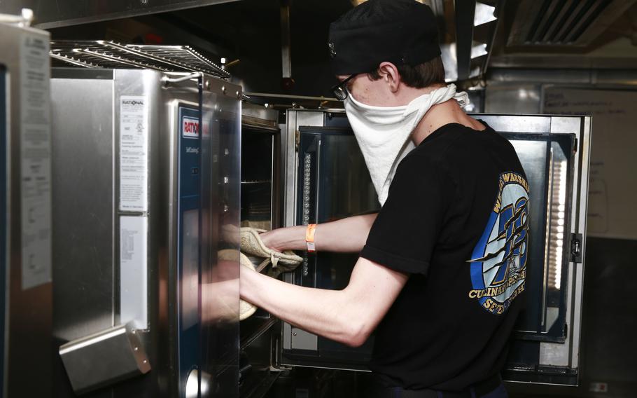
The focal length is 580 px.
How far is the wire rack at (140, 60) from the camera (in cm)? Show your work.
Edges: (50, 51), (221, 66)
Actual span ≈ 32.5 cm
Span in the image = √((221 - 50)² + (66 - 51)²) = 172 px
Distance = focal length × actual span / span in the image = 580 × 32.5 / 172 = 109.6 cm
